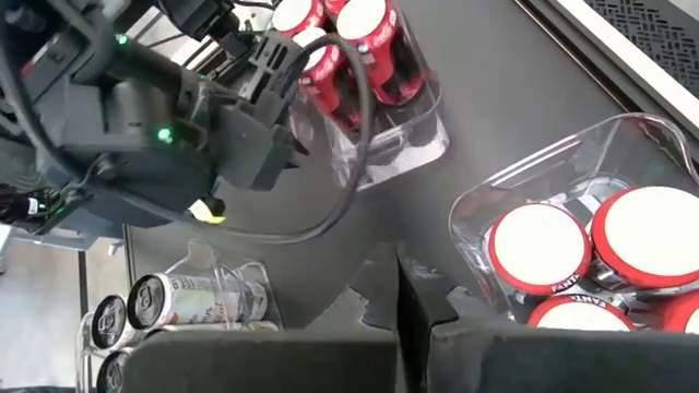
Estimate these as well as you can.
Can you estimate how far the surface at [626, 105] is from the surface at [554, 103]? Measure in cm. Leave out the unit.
6.4
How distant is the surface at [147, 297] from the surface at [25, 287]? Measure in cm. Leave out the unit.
303.4
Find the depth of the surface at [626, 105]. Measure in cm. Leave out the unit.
34.7
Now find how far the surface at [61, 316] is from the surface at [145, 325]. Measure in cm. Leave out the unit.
251.8
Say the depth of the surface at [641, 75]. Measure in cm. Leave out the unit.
33.4
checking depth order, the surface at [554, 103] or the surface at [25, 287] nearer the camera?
surface at [554, 103]
